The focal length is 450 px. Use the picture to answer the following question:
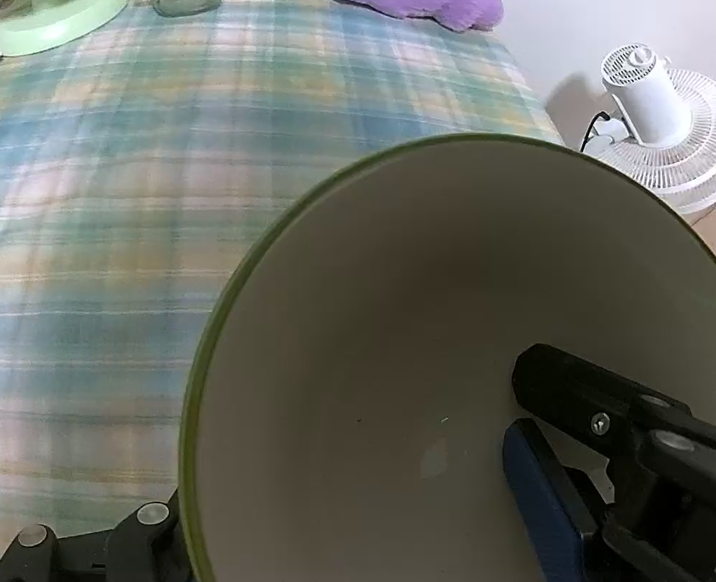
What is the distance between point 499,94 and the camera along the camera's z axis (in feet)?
1.392

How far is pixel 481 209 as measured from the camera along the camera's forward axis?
0.313 feet

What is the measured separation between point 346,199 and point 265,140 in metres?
0.261

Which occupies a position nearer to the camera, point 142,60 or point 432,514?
point 432,514

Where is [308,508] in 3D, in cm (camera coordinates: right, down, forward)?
(-1.1, 4.5, 8.3)

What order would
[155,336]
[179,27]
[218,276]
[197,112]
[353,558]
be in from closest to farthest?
[353,558] < [155,336] < [218,276] < [197,112] < [179,27]

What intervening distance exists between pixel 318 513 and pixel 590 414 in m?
0.063

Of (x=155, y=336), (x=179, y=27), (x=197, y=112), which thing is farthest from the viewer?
(x=179, y=27)

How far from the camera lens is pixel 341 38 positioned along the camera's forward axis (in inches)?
16.07

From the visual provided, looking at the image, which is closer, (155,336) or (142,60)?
(155,336)

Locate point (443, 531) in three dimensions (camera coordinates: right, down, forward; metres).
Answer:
(0.021, 0.061, 0.100)

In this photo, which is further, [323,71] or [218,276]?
[323,71]

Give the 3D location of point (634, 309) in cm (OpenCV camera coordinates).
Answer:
(7.1, 0.4, 9.9)

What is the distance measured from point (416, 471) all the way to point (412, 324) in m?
0.037

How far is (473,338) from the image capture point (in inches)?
4.41

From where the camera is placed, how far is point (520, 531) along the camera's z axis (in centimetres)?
10.4

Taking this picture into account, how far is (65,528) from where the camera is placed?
164mm

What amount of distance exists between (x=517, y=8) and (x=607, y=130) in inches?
9.37

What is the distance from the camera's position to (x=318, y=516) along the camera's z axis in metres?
0.085

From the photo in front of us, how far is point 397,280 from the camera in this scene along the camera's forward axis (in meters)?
0.098

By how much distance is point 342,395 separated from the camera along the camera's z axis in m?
0.097

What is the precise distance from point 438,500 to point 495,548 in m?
0.023

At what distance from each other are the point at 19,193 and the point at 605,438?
0.351m
